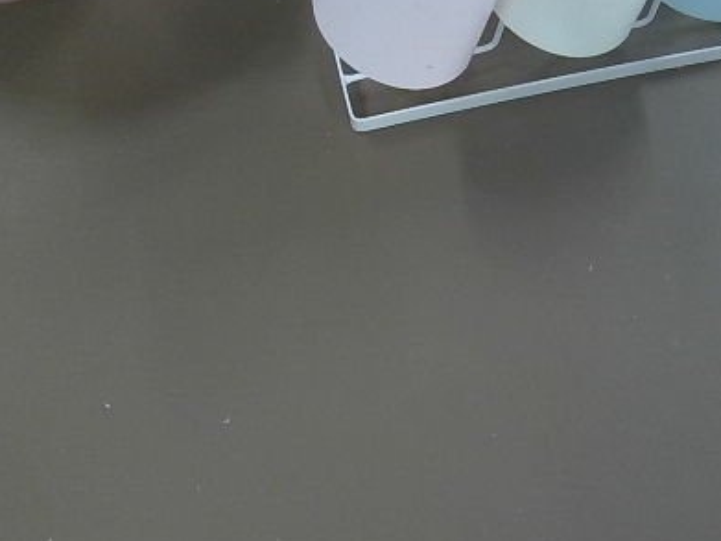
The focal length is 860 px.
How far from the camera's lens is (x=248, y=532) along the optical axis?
1.357ft

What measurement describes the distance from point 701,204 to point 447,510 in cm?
20.8

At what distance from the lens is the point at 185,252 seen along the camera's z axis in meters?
0.447

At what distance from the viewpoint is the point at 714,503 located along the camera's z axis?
407 millimetres

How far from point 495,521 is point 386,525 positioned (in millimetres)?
52

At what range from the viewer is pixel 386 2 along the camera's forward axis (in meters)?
0.336

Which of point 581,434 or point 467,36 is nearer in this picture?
point 467,36

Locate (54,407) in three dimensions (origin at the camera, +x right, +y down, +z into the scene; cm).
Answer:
(-14.7, 6.6, 43.1)

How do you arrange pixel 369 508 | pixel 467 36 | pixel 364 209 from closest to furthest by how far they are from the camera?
1. pixel 467 36
2. pixel 369 508
3. pixel 364 209

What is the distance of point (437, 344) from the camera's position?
1.414 ft

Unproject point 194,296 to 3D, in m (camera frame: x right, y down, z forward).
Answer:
(-0.083, 0.013, 0.442)

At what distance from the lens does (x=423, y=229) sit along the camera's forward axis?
446 millimetres

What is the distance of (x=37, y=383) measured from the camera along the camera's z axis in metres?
0.434

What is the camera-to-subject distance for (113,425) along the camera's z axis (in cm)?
42.8

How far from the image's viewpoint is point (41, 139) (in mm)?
465

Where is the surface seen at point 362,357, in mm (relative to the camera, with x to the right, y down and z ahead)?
(1, 43, 431)

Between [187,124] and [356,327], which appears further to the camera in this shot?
[187,124]

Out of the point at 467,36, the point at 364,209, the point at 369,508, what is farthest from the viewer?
the point at 364,209

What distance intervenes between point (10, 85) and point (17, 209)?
2.74 inches

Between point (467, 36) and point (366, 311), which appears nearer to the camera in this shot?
point (467, 36)

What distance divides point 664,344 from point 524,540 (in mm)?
121

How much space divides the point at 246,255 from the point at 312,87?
9.9 cm

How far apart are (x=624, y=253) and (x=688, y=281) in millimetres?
36
